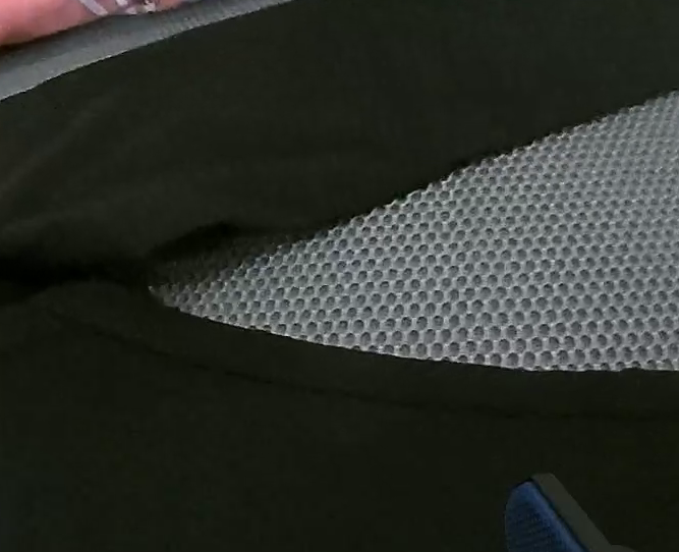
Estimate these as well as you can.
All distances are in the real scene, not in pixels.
what is distance between the spot at pixel (9, 343) and the spot at pixel (220, 371) 100 millimetres.
Depth-wise, which is further back, the spot at pixel (9, 343) or the spot at pixel (280, 428)? The spot at pixel (9, 343).
Checking: how far is the spot at pixel (377, 382) from the spot at pixel (678, 187)? 139 millimetres.
From this vantage point, how far off is the spot at pixel (377, 382)? 193 millimetres.
